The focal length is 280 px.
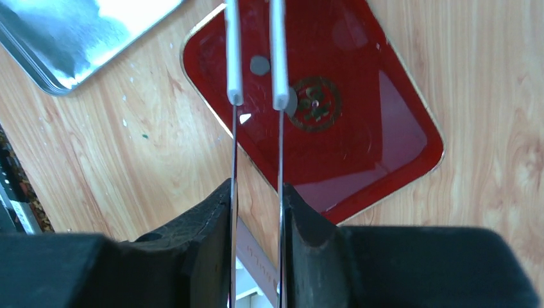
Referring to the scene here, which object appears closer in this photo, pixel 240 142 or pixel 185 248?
pixel 185 248

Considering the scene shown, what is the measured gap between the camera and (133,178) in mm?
311

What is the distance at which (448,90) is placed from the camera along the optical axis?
26.6 centimetres

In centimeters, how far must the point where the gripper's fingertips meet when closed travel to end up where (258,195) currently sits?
16.5

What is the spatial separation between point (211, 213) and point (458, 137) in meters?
0.285

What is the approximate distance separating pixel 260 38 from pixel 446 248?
0.255m

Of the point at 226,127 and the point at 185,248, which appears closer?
the point at 185,248

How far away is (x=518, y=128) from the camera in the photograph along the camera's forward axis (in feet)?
0.901

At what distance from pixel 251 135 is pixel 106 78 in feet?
0.516

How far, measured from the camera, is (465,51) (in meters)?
0.255

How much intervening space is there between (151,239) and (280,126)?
0.216 metres

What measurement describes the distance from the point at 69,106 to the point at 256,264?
0.860ft

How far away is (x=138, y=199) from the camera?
319mm

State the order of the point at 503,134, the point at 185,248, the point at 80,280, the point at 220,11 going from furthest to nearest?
the point at 503,134, the point at 220,11, the point at 185,248, the point at 80,280

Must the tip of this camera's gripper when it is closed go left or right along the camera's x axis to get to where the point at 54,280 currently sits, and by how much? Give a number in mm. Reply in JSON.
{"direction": "left", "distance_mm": 18}

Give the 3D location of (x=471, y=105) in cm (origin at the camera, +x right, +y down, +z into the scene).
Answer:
(20.1, -4.6, 27.0)

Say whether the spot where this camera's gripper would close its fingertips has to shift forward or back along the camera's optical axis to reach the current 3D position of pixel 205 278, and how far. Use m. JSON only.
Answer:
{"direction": "back", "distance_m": 0.069}

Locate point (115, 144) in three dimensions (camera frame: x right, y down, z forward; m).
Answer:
(-0.168, -0.009, 0.299)

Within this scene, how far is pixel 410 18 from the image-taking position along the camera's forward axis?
0.249 meters

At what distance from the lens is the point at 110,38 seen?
26.3 cm

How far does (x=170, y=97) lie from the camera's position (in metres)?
0.281

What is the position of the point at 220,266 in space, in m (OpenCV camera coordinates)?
(-0.018, 0.042, 0.102)

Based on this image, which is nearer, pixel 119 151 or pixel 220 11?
pixel 220 11

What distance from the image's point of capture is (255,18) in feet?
0.825

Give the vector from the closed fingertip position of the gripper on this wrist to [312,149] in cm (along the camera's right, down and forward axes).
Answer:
(5.1, -2.1, 14.0)

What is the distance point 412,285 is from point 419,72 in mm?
281

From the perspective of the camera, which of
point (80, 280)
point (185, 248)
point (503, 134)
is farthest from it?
point (503, 134)
